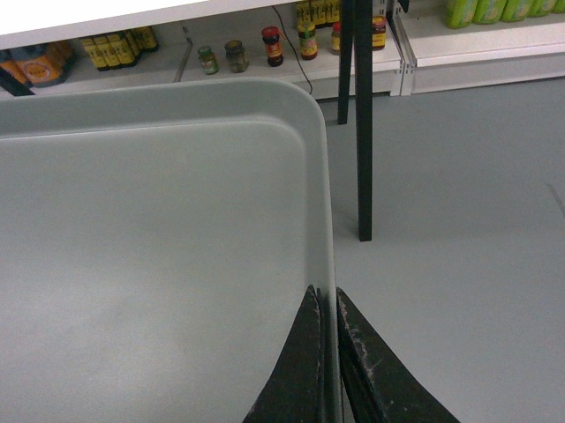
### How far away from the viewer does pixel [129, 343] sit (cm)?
approximately 10.4 cm

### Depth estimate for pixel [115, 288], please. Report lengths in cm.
approximately 11.5 cm

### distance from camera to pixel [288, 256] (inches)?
approximately 4.6 in

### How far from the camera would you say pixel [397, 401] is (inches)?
approximately 2.4 in

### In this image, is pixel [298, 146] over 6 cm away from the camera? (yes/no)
yes

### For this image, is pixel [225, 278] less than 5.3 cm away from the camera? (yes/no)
no

